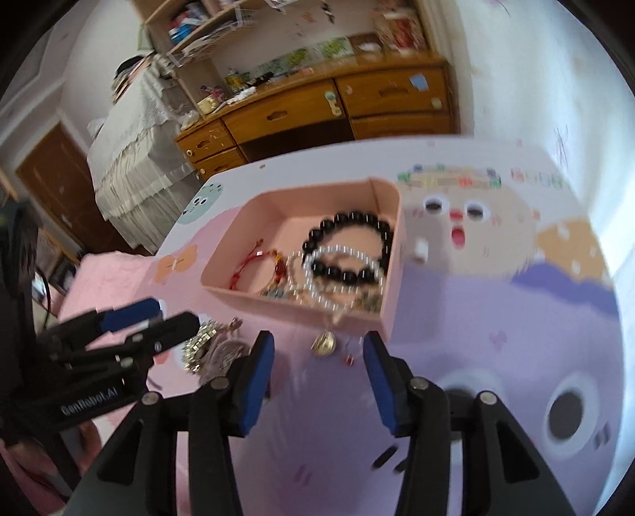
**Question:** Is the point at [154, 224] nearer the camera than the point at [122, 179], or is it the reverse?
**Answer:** point at [122, 179]

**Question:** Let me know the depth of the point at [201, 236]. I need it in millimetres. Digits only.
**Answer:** 357

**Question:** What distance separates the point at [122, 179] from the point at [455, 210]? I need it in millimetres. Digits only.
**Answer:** 1794

